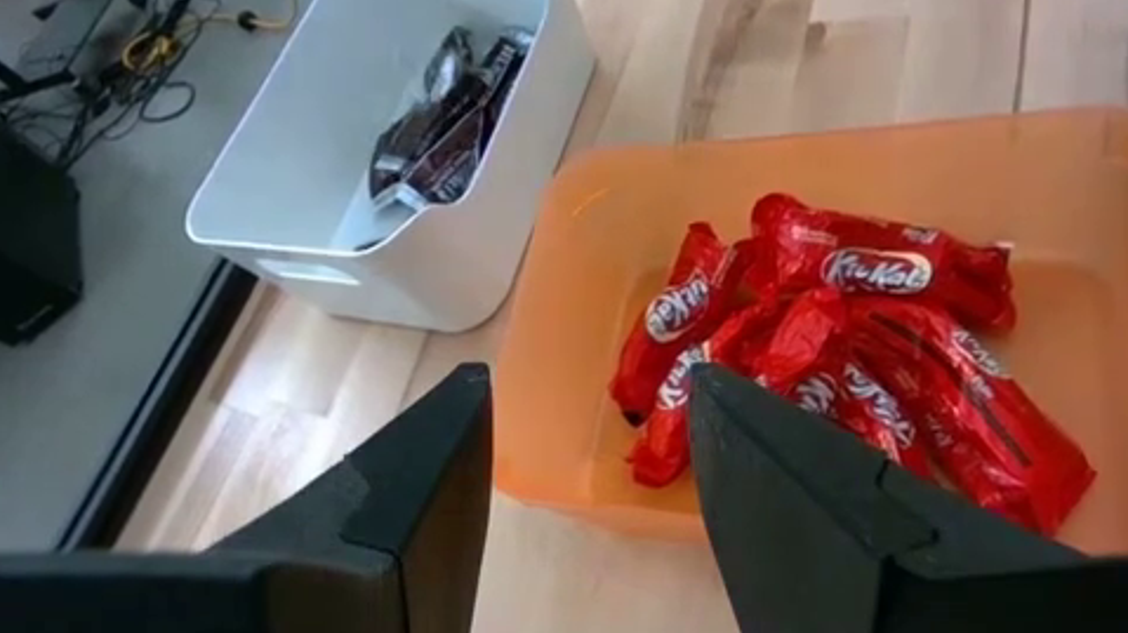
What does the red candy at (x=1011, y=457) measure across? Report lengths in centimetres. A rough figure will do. 3 cm
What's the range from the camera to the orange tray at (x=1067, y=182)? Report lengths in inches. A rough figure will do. 9 in.
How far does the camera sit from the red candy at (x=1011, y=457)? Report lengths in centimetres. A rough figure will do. 21 cm or so.
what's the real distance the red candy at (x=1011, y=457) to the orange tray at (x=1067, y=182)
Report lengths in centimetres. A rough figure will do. Close to 8 cm.
